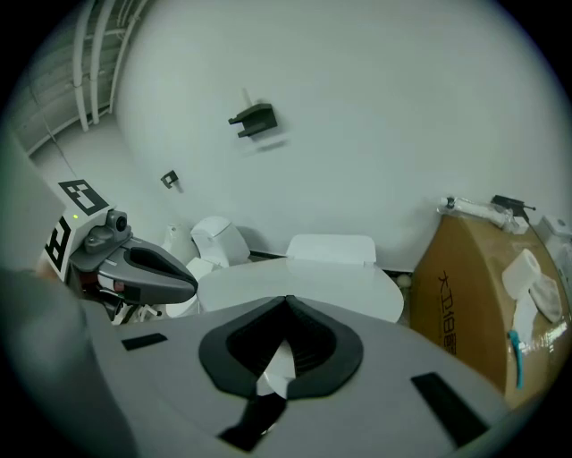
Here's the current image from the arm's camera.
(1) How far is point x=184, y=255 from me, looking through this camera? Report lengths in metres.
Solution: 1.362
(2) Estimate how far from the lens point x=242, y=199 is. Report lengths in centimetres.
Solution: 87.1
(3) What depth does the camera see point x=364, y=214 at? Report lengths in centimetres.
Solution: 60.4
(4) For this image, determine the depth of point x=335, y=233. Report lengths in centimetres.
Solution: 76.2
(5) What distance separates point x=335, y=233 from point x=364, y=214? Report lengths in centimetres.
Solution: 20.8
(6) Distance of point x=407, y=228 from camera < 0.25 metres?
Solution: no
